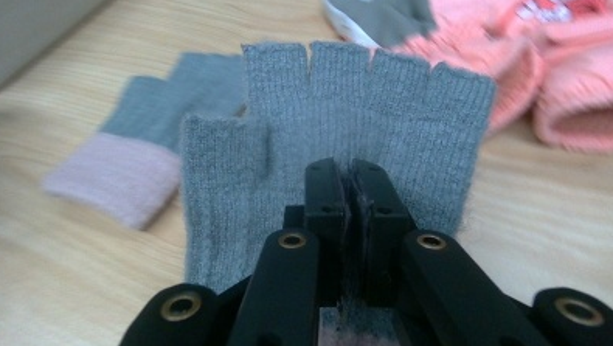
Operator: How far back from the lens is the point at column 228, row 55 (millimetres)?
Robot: 279 mm
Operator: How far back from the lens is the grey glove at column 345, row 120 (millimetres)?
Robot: 110 mm
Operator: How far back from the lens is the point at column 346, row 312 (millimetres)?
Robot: 87 mm
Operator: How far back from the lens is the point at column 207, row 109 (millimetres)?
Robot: 240 mm
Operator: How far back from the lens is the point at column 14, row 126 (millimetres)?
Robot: 271 mm
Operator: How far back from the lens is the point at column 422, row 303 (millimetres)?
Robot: 60 mm
